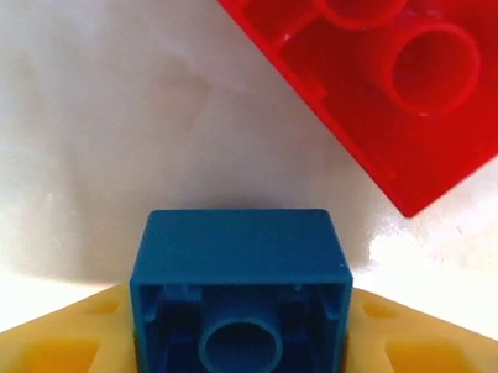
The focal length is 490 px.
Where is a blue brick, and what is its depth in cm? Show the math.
Position in the image: (241, 292)
Endpoints: (135, 318), (346, 318)
Span in the image = 346 - 135 = 211 px
Physical span ≈ 3.2 cm
Distance = focal length · physical span / span in the image = 490 · 3.2 / 211 = 7.4 cm
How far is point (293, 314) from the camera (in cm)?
8.5
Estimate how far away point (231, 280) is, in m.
0.074
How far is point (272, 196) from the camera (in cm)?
9.6
